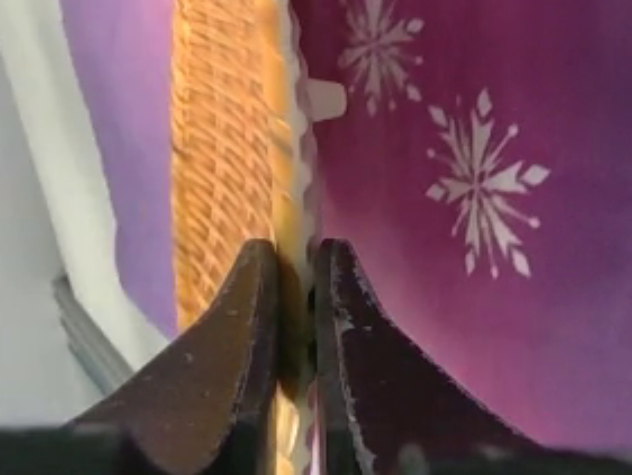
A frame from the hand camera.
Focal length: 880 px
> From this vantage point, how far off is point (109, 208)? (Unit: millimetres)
523 millimetres.
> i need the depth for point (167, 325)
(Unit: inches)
19.1 inches.
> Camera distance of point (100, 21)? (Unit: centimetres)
38.9 centimetres.
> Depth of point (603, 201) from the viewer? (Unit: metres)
0.168 metres.
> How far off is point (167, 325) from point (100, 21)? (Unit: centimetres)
17.4 centimetres.
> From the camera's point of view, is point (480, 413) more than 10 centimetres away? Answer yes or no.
No.
